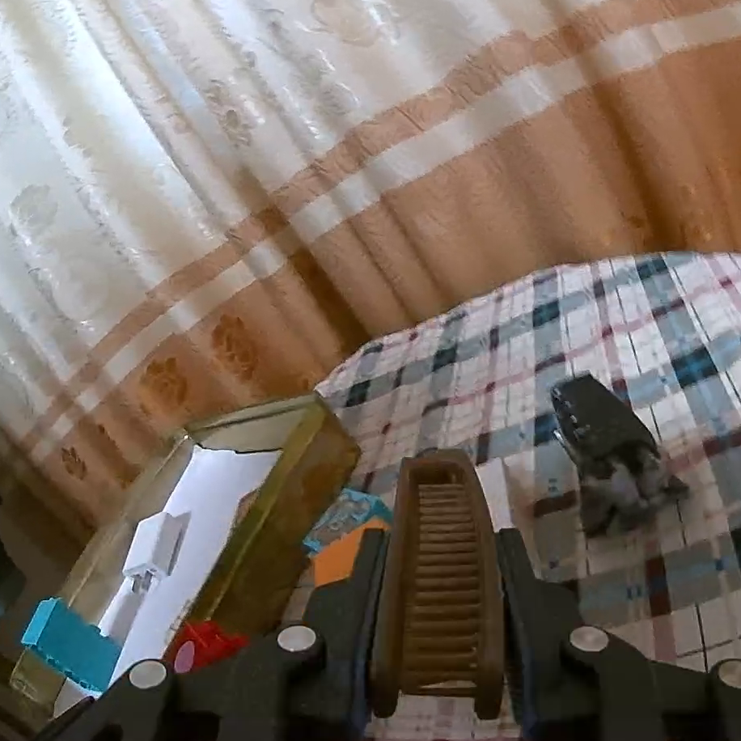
- check: width of the brown comb at (438, 641) < 4 centimetres?
- yes
